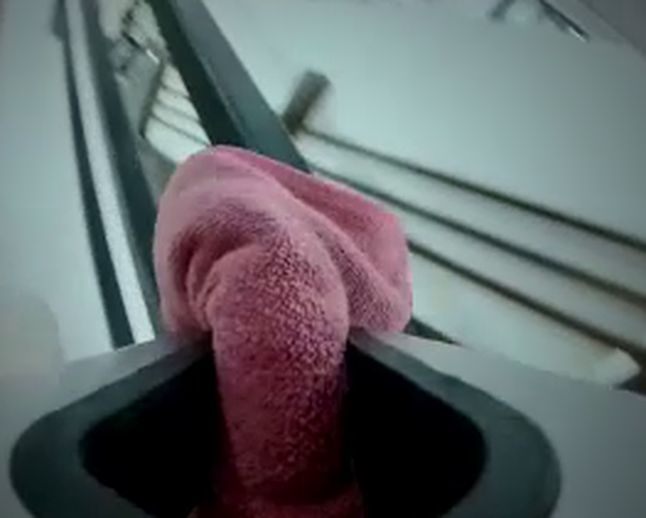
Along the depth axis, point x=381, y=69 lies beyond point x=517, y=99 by 1.4 feet.
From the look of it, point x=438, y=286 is 5.9 feet from the camera.
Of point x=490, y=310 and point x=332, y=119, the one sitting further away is point x=332, y=119.
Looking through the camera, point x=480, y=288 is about 5.5 feet away.
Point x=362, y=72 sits 6.3 feet from the camera.
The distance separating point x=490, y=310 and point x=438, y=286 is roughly 0.9 feet.
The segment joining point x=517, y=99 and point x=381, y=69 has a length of 2.5 feet.
